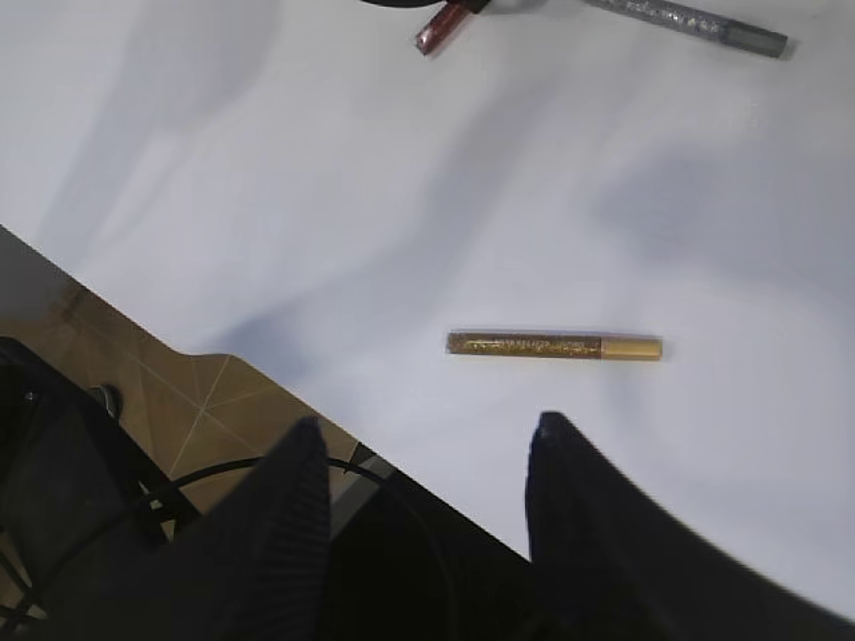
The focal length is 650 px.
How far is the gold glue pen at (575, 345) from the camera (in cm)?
39.4
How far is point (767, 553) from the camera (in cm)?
35.3
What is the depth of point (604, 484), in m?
0.091
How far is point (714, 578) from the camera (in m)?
0.070
